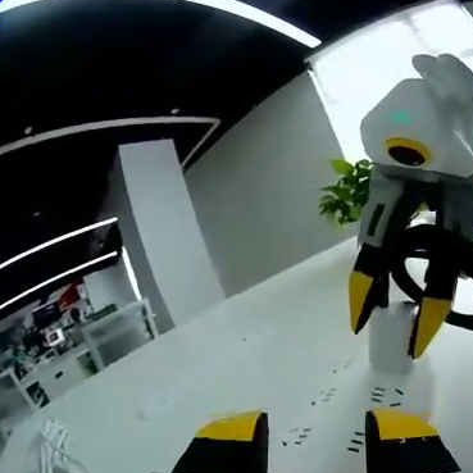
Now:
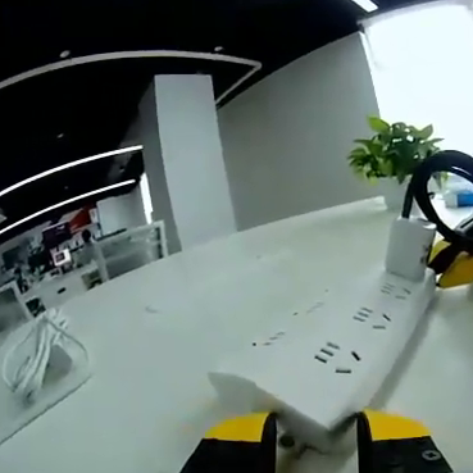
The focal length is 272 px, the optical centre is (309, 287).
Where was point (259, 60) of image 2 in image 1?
[217, 117]
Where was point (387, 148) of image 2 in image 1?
[355, 190]
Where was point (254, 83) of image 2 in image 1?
[216, 141]
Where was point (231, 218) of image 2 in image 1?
[215, 282]
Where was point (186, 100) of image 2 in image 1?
[152, 167]
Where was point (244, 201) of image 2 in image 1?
[225, 262]
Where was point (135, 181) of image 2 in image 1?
[117, 253]
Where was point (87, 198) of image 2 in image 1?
[73, 274]
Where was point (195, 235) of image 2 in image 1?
[183, 303]
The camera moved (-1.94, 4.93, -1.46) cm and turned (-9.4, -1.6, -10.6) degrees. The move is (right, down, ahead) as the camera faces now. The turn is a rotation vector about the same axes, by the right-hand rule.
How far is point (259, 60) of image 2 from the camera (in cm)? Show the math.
Match in image 1: (217, 117)
Lens distortion: too large to triangulate
Estimated depth ≈ 227.8 cm
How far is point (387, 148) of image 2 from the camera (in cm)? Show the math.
Match in image 1: (355, 190)
Lens distortion: too large to triangulate
Estimated depth ≈ 83.6 cm
